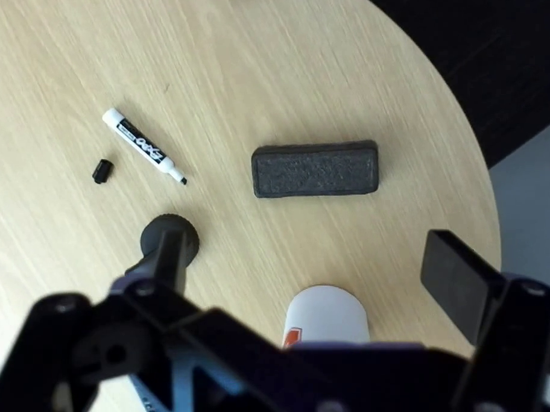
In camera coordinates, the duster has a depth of 44cm.
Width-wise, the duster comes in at 5cm.
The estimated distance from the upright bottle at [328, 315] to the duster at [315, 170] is 15cm.
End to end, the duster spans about 12cm.
